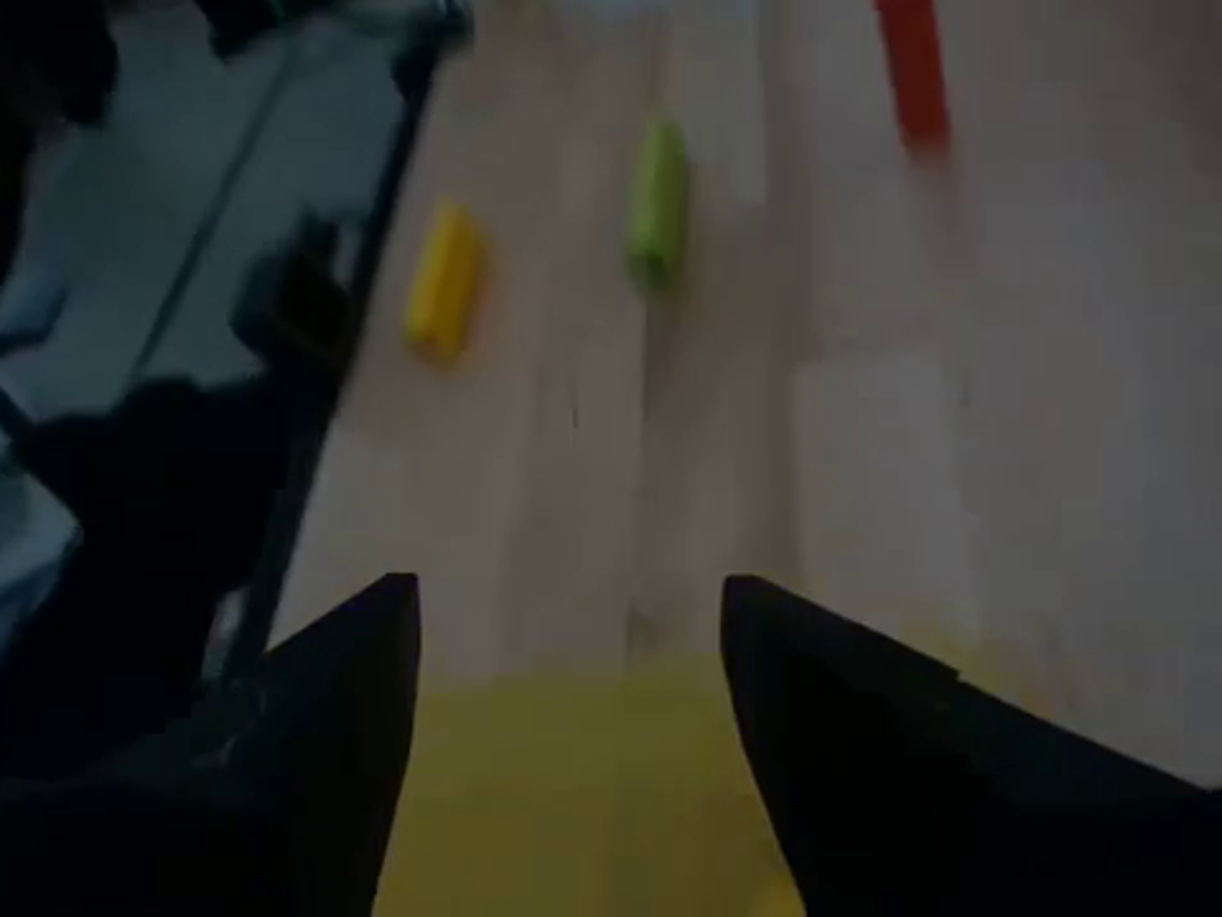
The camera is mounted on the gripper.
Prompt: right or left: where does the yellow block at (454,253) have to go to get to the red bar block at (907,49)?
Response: Right.

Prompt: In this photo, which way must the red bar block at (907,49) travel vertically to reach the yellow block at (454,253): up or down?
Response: Down.

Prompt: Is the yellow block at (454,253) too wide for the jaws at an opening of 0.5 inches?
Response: Yes.

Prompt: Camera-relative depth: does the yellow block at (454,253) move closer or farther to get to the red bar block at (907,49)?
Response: Closer.

